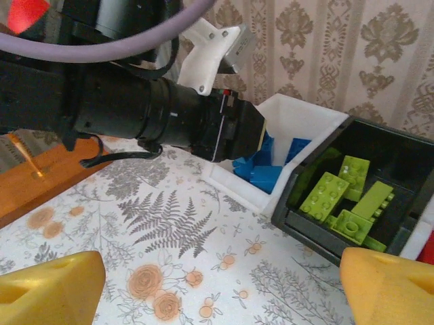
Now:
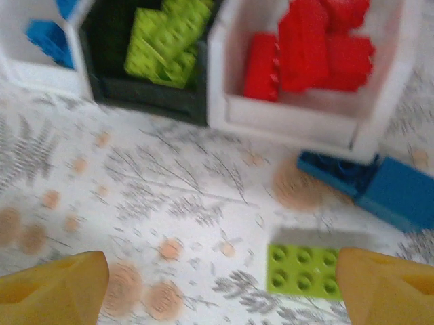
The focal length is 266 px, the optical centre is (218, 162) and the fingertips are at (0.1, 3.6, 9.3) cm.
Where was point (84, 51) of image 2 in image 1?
[286, 186]
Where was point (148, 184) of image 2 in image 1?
[291, 311]
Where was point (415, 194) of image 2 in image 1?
out of view
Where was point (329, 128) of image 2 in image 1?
out of view
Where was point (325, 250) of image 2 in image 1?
out of view
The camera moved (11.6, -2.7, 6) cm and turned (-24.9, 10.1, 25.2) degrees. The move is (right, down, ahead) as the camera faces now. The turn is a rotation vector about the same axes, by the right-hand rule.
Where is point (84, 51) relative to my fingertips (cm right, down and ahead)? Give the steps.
Same point in image 1: (286, 186)
Lens distortion: small
Corrected for the turn = (286, 186) rotated by (24.9, -10.1, -25.2) degrees = (219, 48)
Parallax in x = 219 − 84 = 135 px
Pixels from centre = 219 − 218 = 1 px
Depth = (focal length × move right − pixels from centre × move ahead) / parallax = (266 × 11.6 − 1 × 6) / 135 = (3085.6 − 6) / 135 = 3079.6 / 135 = 22.8 cm
Right of the camera ≈ -11.7 cm
Down from the camera ≈ -9.6 cm
Offset = (right, down, depth) − fingertips = (-11.7, -9.6, 22.8) − (0.1, 3.6, 9.3) = (-11.8, -13.2, 13.5) cm
Would closing now pinch that exact spot? no
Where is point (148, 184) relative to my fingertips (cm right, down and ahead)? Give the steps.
Same point in image 1: (291, 311)
Lens distortion: small
Corrected for the turn = (291, 311) rotated by (24.9, -10.1, -25.2) degrees = (263, 154)
Parallax in x = 263 − 148 = 115 px
Pixels from centre = 263 − 218 = 45 px
Depth = (focal length × move right − pixels from centre × move ahead) / parallax = (266 × 11.6 − 45 × 6) / 115 = (3085.6 − 270) / 115 = 2815.6 / 115 = 24.5 cm
Right of the camera = (x − centre x) × depth / focal length = (148 − 218) × 24.5 / 266 = -6.4 cm
Down from the camera = (y − centre y) × depth / focal length = (184 − 162) × 24.5 / 266 = 2.0 cm
Offset = (right, down, depth) − fingertips = (-6.4, 2.0, 24.5) − (0.1, 3.6, 9.3) = (-6.5, -1.6, 15.2) cm
Would closing now pinch that exact spot? no
